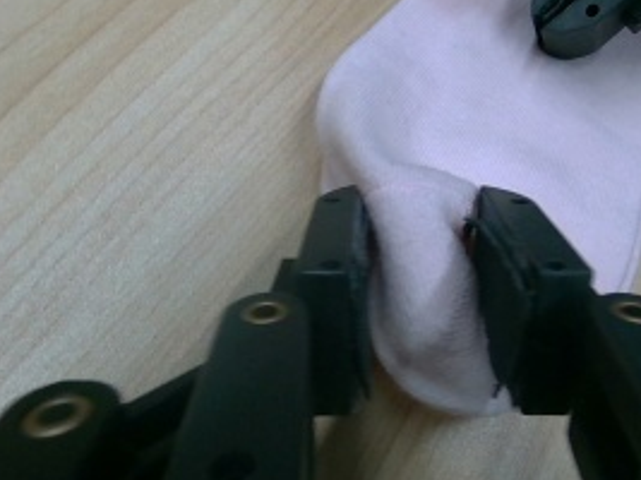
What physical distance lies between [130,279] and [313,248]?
4.5cm

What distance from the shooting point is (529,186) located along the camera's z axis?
111 millimetres

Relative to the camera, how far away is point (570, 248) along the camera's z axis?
0.242ft

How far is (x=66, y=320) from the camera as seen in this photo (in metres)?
0.102

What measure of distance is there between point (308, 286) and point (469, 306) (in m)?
0.030

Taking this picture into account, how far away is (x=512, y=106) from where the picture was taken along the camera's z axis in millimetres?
121

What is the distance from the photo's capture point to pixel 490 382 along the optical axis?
0.086m

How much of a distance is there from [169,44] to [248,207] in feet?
0.158

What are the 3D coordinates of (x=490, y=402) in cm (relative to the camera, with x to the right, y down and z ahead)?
(3.1, 2.9, 9.1)

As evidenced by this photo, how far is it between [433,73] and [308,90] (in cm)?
3.1

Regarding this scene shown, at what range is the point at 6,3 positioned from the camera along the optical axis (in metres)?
0.131

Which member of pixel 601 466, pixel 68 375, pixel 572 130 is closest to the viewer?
pixel 601 466

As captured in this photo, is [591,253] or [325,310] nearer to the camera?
[325,310]

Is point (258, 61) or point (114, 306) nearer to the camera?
point (114, 306)

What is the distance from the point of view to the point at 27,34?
0.419 feet

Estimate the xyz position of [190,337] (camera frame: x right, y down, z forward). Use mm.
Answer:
(-24, 18, 102)

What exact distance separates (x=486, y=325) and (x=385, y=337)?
0.68 inches

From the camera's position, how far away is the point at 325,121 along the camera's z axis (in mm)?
112

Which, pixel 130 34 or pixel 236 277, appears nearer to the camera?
pixel 236 277

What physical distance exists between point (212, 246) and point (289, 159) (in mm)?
27

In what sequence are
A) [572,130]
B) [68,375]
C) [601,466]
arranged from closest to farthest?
[601,466] < [68,375] < [572,130]

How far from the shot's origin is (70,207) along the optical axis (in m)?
0.111

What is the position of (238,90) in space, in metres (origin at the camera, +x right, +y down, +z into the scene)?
(-0.019, -0.036, 0.128)
